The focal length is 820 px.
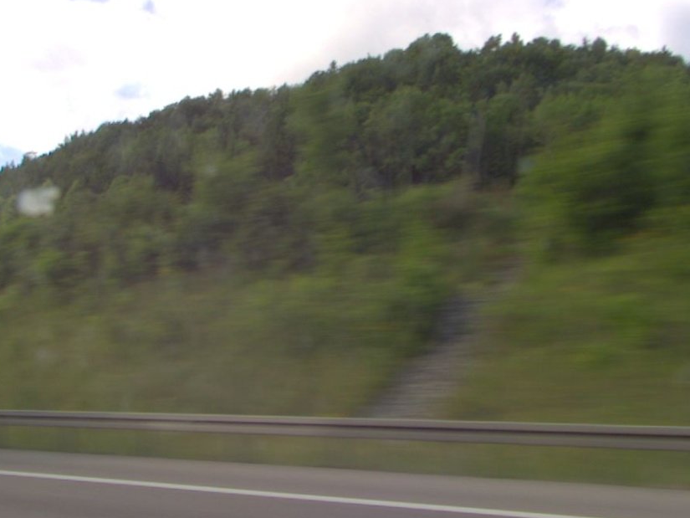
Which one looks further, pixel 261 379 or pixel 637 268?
pixel 637 268

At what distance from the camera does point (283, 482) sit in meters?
11.2

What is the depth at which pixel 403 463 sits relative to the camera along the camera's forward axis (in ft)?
45.2

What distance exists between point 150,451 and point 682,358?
10997 millimetres

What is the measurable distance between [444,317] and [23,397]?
11.7 meters

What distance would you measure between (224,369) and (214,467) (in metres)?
8.65

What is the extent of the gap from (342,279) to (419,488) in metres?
15.2

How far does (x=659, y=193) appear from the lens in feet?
83.8

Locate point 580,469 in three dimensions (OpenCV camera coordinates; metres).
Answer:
(3.57, 3.12, 12.88)

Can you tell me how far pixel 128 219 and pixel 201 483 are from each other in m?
23.8

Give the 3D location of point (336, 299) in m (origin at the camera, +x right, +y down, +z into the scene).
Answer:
(-0.25, 1.00, 21.45)

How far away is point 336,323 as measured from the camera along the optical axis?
21425 millimetres

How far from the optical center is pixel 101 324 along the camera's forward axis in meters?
24.8

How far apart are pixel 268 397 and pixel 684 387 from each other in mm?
8658

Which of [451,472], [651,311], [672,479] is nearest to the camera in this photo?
[672,479]

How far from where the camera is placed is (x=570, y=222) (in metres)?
24.5

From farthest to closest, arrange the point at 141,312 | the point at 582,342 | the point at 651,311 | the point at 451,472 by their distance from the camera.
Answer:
1. the point at 141,312
2. the point at 582,342
3. the point at 651,311
4. the point at 451,472

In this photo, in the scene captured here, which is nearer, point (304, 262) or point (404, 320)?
point (404, 320)

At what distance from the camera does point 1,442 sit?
54.5 feet

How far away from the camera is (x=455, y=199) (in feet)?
96.4

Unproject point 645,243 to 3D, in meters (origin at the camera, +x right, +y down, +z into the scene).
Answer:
(7.37, -0.29, 21.86)

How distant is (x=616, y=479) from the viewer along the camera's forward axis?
1246 cm
